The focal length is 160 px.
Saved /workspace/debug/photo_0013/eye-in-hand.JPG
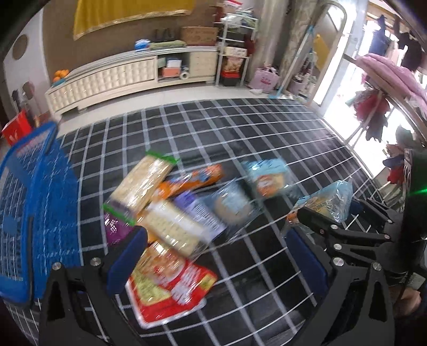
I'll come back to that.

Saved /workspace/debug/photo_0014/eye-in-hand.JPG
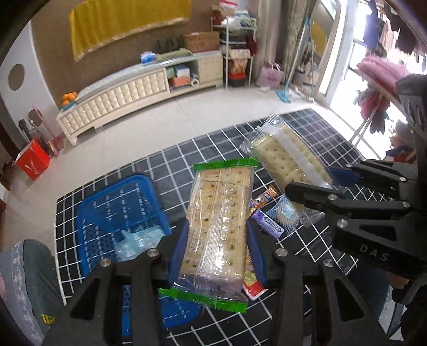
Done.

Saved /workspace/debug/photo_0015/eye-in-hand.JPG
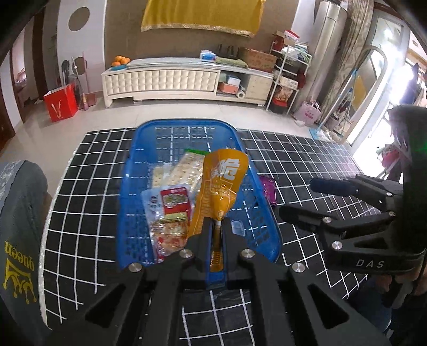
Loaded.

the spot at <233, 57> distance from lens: 1.410 meters
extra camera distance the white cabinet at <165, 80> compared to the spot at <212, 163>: 1.157 meters
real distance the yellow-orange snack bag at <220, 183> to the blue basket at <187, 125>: 0.207 meters
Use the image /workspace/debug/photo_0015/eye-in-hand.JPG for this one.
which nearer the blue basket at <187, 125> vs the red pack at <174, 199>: The red pack
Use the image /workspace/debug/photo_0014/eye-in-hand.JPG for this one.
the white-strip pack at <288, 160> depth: 0.136 meters
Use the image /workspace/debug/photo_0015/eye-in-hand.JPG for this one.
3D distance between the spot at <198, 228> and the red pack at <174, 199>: 0.126 meters
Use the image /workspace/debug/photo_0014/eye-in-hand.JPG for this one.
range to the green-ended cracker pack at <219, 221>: 0.117 meters
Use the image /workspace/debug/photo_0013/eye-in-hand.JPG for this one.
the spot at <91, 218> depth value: 0.203 meters
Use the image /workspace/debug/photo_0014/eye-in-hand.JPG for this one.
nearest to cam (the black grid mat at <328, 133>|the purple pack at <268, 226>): The purple pack
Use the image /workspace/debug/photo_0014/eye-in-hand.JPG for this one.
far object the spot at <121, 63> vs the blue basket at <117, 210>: The spot at <121, 63>
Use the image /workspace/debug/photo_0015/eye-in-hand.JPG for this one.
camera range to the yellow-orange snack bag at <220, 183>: 0.116 meters
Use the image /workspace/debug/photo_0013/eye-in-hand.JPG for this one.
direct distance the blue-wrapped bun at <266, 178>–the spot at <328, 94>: 1.833 meters
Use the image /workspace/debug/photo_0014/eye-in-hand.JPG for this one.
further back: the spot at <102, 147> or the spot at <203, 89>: The spot at <203, 89>
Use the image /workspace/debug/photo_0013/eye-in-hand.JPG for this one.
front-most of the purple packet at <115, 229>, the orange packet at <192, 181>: The purple packet
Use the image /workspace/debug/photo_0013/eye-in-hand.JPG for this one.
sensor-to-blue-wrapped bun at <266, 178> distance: 0.247 meters
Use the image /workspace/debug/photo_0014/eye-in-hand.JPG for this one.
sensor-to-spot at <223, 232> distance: 0.112 meters
